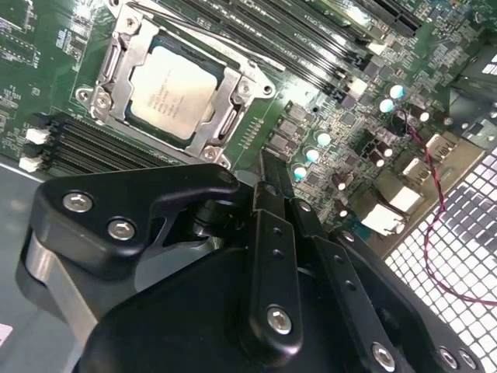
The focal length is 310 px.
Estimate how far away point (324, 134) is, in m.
0.191
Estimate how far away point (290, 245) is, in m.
0.090
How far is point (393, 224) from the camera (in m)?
0.199
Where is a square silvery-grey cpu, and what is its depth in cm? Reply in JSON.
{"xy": [171, 92], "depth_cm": 17.7}
